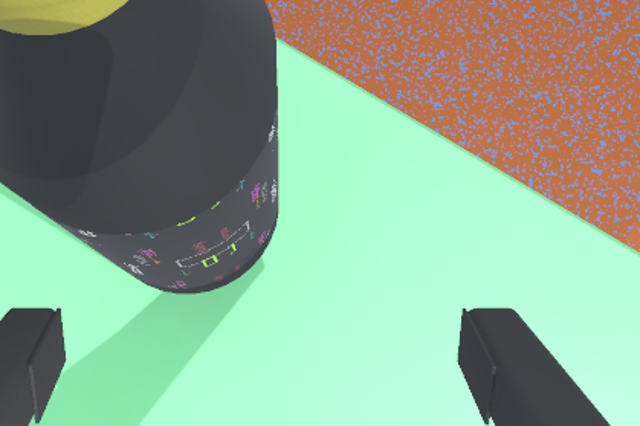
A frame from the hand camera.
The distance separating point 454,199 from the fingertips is 4.9in.
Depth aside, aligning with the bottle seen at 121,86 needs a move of 0.8in left and 2.0in up.
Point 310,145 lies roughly 4.6in from the fingertips.
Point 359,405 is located 3.9in from the end effector's fingertips.
